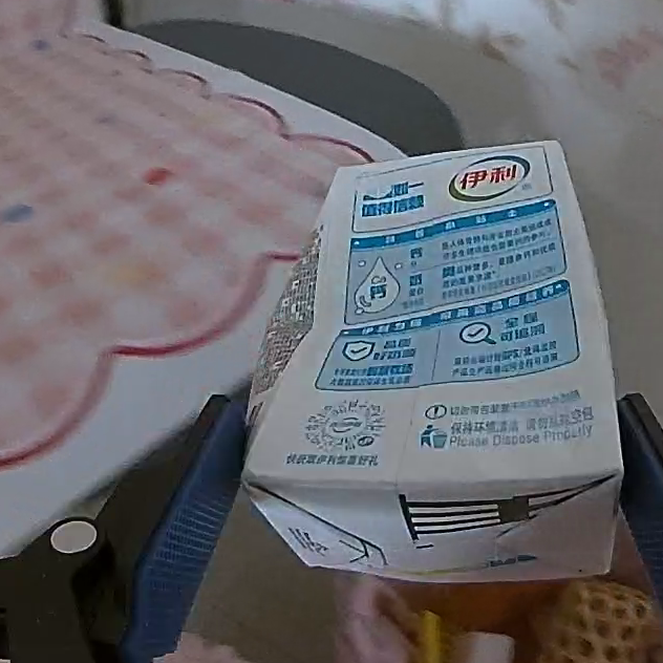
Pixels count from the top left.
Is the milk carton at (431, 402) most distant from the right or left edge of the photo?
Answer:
Left
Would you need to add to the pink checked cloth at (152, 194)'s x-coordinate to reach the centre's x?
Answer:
Yes
